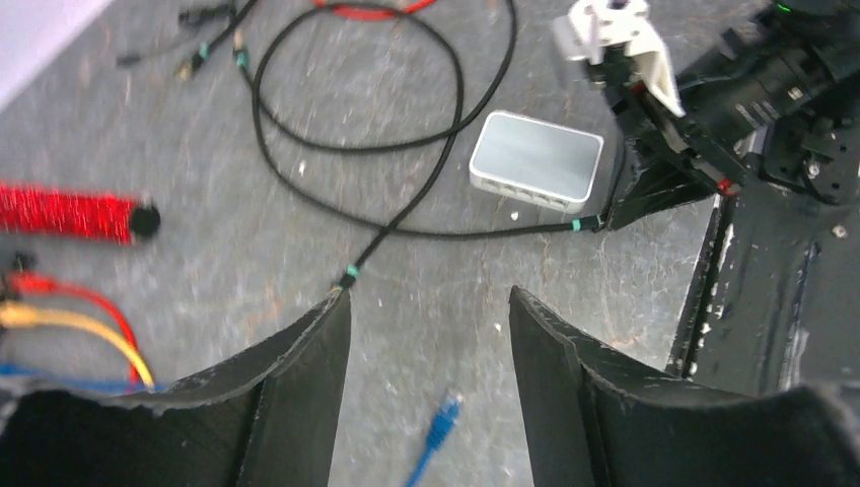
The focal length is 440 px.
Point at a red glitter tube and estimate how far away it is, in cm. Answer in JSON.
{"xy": [40, 210], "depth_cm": 37.5}
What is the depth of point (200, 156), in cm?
42.8
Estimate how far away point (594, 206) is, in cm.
37.9
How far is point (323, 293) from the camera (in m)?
0.366
